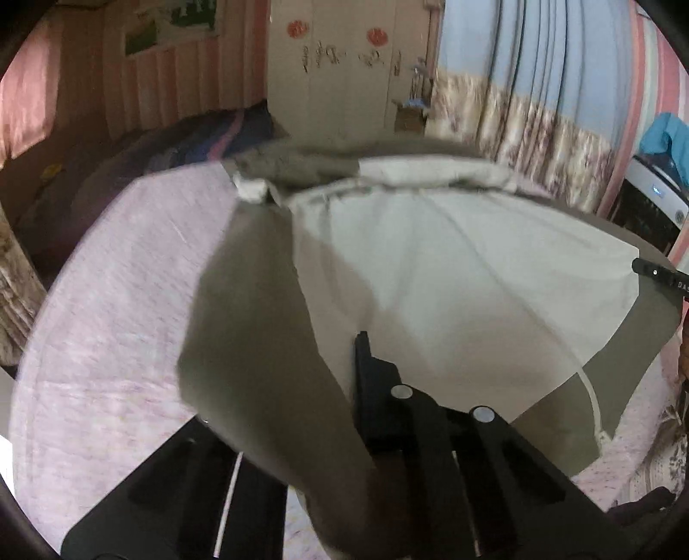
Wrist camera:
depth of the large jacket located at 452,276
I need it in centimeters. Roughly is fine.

~24cm.

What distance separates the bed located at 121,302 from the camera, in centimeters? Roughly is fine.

~20cm.

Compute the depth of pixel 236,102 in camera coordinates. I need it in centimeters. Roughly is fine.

~241cm.

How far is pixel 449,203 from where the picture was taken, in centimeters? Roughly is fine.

~35cm.

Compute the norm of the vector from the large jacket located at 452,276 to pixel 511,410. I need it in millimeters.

~134mm.

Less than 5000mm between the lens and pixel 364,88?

Yes.

